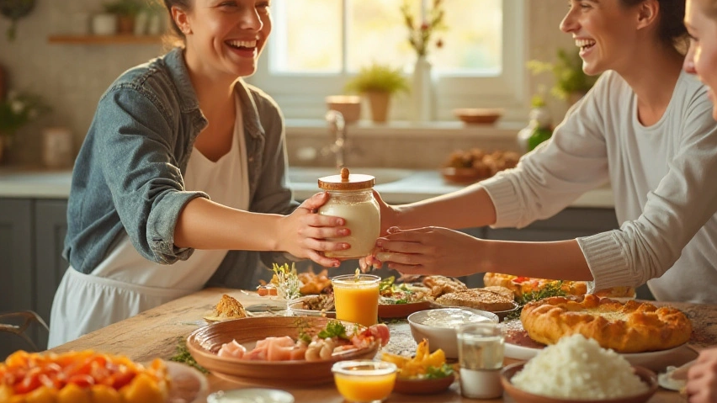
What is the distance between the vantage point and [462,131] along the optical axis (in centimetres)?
429

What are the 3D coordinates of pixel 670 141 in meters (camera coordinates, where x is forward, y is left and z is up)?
(2.36, -0.68, 0.13)

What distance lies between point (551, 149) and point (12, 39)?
2.94 m

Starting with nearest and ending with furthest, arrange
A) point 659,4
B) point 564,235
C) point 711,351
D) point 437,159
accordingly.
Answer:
point 711,351
point 659,4
point 564,235
point 437,159

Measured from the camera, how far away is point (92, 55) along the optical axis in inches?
185

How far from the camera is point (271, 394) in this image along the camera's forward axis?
150 centimetres

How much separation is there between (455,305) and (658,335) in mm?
517

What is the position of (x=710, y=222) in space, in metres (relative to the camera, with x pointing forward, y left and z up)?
(2.33, -0.76, -0.05)

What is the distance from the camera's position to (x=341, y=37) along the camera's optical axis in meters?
4.70

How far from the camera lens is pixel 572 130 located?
2.69m

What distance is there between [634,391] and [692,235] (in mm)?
756

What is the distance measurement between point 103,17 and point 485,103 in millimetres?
1654

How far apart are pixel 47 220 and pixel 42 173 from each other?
0.45 meters

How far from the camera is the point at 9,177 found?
13.8 ft

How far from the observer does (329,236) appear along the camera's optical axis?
191cm

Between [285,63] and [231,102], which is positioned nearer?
[231,102]

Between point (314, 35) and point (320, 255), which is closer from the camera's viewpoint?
point (320, 255)

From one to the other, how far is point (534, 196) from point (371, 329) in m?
0.99

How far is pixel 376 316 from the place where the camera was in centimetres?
206

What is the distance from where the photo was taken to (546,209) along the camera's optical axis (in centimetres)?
276

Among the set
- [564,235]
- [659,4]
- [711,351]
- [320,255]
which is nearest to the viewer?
[711,351]

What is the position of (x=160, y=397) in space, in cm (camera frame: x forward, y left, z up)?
(147, 27, -27)

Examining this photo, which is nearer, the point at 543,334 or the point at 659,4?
the point at 543,334
